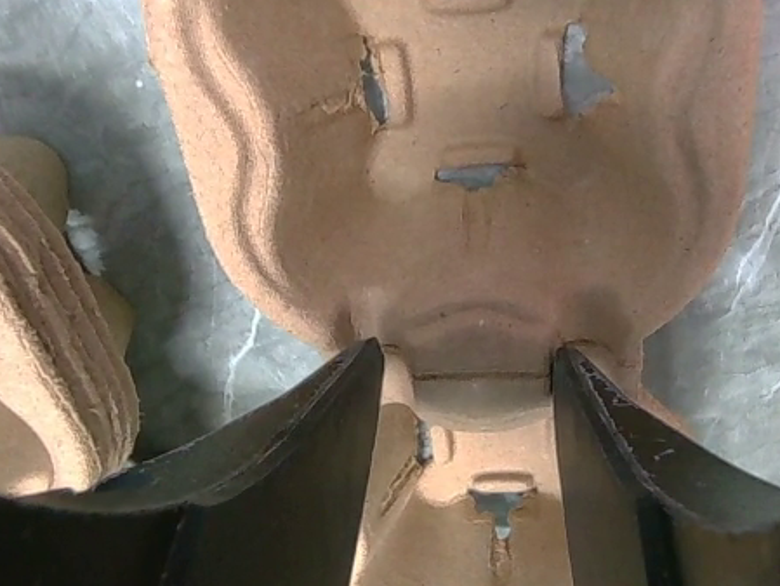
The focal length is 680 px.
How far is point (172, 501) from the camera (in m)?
0.061
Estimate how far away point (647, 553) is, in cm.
6.2
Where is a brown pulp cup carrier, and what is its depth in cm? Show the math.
Pixel: (296, 4)
Edges: (221, 261), (716, 261)
Size in pixels = 716 - 221 = 495 px
Real size: about 9.5 cm
Depth = focal length * real size / size in pixels = 680 * 9.5 / 495 = 13.1 cm
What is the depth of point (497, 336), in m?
0.144
